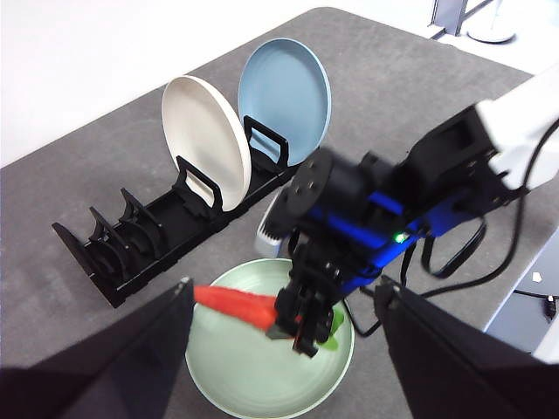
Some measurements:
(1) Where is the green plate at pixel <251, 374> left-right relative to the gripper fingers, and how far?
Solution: It comes to 41 mm to the left.
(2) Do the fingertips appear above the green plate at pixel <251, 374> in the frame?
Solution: Yes.
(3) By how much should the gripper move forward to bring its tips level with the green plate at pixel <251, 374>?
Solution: 253 mm in the pointing direction.
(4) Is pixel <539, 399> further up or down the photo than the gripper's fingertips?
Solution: Pixel <539, 399> is further down in the photo.
